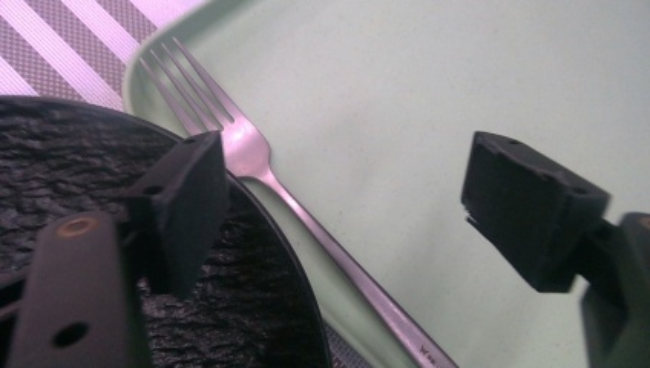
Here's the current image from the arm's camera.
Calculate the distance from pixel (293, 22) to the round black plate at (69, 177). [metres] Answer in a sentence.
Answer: In the real scene, pixel (293, 22) and the round black plate at (69, 177) are separated by 0.120 metres, point to point.
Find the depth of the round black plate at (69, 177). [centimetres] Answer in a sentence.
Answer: In this image, the depth of the round black plate at (69, 177) is roughly 11.7 centimetres.
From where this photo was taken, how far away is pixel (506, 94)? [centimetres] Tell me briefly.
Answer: Measured from the camera, pixel (506, 94) is 17.6 centimetres away.
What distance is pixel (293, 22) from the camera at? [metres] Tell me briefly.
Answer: From the lens, pixel (293, 22) is about 0.167 metres away.
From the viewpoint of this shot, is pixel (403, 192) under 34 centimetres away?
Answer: yes
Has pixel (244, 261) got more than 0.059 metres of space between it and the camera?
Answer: yes
